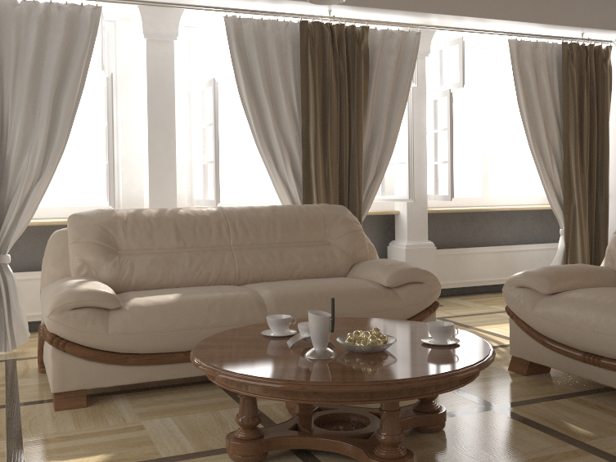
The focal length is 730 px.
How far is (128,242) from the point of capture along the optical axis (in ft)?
13.2

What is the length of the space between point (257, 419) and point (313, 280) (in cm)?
151

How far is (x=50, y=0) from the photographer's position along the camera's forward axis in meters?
4.50

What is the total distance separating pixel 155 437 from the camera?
2984 mm

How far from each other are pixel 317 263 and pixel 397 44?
2048mm

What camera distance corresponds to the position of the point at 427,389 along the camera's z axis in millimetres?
2411

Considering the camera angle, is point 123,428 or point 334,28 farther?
point 334,28

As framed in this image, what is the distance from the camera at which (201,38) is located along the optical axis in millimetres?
5618

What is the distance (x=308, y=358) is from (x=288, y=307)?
1.14 meters

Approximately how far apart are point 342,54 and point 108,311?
2.72 m

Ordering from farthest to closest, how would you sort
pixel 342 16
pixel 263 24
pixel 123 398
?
pixel 342 16 → pixel 263 24 → pixel 123 398

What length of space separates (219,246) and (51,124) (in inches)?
55.6

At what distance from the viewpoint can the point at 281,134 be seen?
5204 mm

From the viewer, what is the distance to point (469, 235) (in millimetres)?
6690

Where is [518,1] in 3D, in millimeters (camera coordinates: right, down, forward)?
(1670, -1825, 5688)

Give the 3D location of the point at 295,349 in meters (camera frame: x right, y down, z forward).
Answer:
(-0.05, 0.45, 2.76)

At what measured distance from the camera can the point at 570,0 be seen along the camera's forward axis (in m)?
5.89

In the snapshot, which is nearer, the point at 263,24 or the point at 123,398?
the point at 123,398

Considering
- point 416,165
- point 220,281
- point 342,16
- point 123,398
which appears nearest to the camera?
point 123,398

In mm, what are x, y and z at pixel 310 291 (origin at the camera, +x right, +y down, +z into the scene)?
(13, 319, 3850)

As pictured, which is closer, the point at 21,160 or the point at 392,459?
the point at 392,459

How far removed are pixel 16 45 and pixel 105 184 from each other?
1324 millimetres

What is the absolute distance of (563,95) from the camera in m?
6.05
